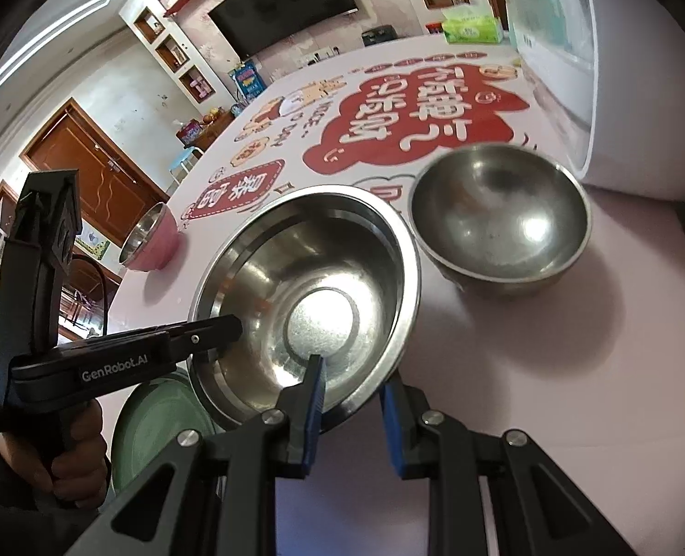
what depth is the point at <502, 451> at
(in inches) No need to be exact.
2

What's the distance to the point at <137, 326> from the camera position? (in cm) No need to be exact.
34

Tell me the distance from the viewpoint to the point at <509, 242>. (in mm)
152

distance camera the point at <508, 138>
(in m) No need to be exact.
0.23

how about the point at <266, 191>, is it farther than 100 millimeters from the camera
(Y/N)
Y

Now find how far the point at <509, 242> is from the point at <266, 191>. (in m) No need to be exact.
0.30

